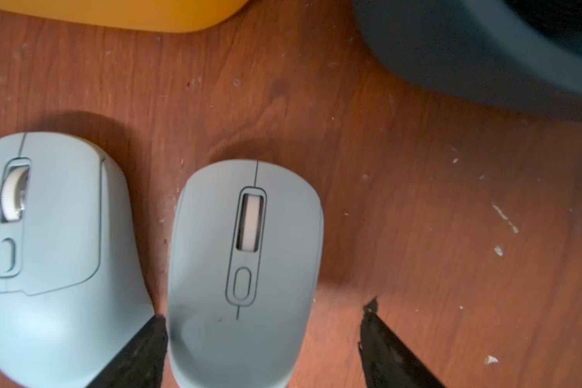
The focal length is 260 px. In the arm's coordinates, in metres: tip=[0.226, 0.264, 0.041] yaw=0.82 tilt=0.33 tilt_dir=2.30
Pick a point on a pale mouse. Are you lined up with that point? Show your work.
Pale mouse: at (248, 227)
Spot straight below the gripper: (271, 332)
Error right in the picture ≈ -0.009 m
Error up in the picture ≈ 0.036 m
Picture right, in the arm's axes = (cos(yaw), sin(yaw)) = (cos(0.82), sin(0.82)) = (0.682, 0.731)
Picture up, in the arm's axes = (-sin(yaw), cos(yaw)) = (-0.731, 0.682)
Move = error right × picture right + error up × picture up = -0.009 × (0.682, 0.731) + 0.036 × (-0.731, 0.682) = (-0.032, 0.018) m
New position = tip + move = (0.226, 0.264) + (-0.032, 0.018) = (0.194, 0.282) m
Distance to move = √((-0.032)² + 0.018²) = 0.037 m
Lined up (within 0.02 m)? 0.037 ≥ 0.02, so no
